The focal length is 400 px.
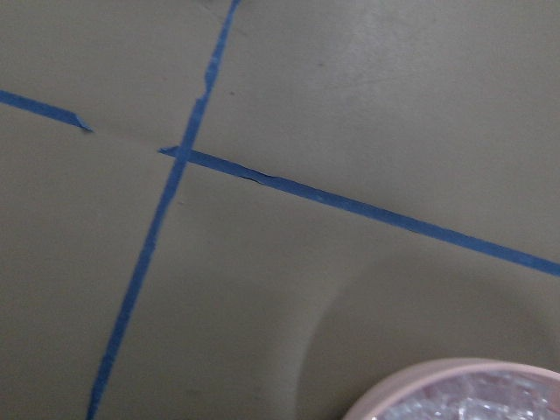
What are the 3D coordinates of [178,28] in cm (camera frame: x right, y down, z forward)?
(-8.2, -14.5, 32.4)

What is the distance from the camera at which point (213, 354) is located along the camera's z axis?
30.8 centimetres

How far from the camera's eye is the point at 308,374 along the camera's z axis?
1.011 feet

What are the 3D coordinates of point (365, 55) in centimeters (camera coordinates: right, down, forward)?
(6.8, -12.3, 32.5)

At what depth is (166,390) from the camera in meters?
0.306

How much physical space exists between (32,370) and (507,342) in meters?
0.364

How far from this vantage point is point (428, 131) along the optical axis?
322 mm

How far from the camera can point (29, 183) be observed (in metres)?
0.314

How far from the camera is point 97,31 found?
1.059ft

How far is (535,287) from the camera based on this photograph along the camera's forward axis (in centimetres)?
31.5

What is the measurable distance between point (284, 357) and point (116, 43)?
0.918 ft

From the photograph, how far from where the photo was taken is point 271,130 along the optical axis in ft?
1.050

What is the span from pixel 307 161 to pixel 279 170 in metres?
0.023

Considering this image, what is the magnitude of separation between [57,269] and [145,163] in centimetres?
10.5

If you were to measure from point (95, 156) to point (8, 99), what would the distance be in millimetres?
84

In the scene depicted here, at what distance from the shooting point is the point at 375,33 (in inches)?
12.86

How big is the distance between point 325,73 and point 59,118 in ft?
0.699

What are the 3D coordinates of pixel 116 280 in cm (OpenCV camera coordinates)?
(-12.6, 5.5, 31.0)
